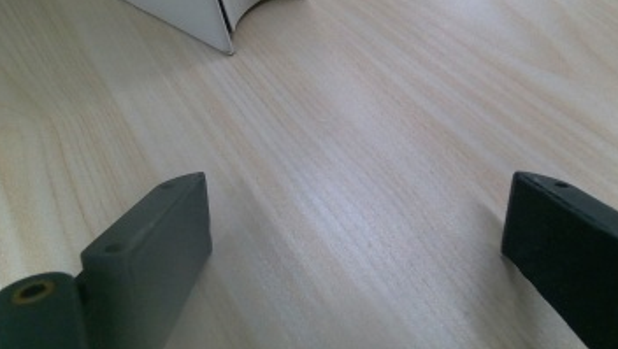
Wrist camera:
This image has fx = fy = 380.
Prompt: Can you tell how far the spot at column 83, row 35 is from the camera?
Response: 5.8 inches

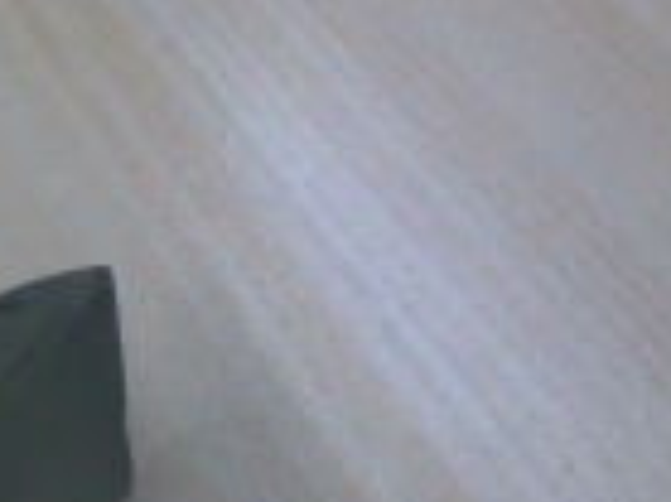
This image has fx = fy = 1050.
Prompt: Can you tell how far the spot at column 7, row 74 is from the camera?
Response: 5.2 inches

